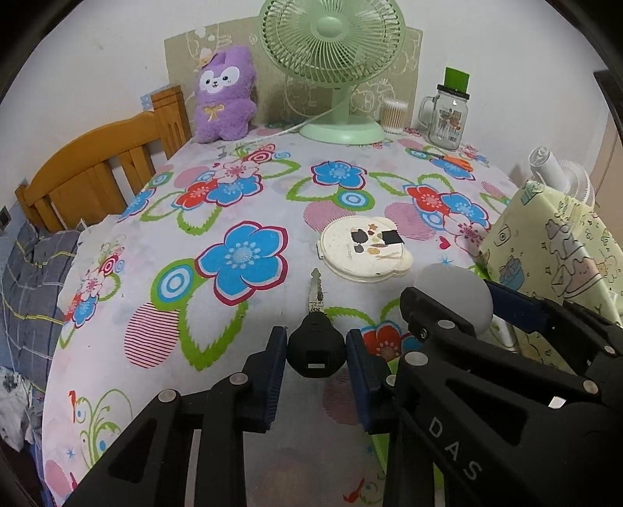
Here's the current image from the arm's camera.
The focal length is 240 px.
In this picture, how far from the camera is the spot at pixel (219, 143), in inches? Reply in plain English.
The camera sees the spot at pixel (219, 143) at a depth of 16.0 in.
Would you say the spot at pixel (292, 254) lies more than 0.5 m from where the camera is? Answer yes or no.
No
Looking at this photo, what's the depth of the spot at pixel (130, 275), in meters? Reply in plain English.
From the lens, the spot at pixel (130, 275) is about 0.190 m away.
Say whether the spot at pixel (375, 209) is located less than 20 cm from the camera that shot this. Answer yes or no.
No
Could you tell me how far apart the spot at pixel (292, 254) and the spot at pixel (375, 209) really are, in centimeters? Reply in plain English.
The Euclidean distance from the spot at pixel (292, 254) to the spot at pixel (375, 209) measures 11.0 cm.
